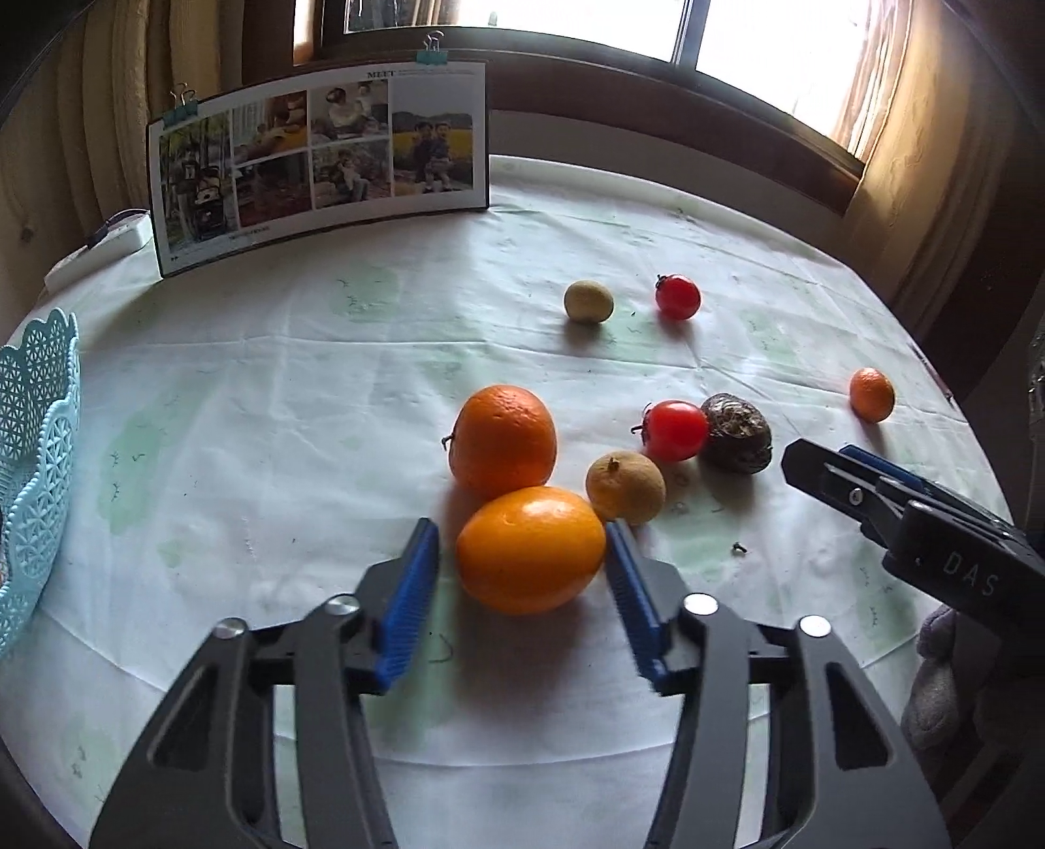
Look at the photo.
How wide does the orange @ (x=531, y=546) measure? A rough figure will do.
4 cm.

Which is the closer of the two, the dark round fruit @ (x=738, y=443) or the orange @ (x=531, y=546)?
The orange.

